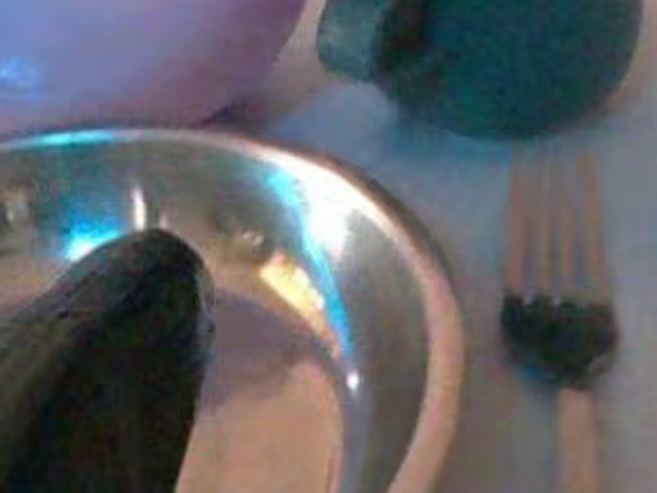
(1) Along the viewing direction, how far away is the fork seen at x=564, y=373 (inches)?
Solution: 6.4 in
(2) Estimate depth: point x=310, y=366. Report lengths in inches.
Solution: 6.7 in
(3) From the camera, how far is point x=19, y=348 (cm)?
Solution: 7.4 cm
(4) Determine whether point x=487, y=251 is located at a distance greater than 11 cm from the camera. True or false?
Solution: true
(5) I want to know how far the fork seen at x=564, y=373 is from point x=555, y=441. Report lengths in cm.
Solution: 1.5 cm
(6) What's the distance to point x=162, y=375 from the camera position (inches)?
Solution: 3.5 in
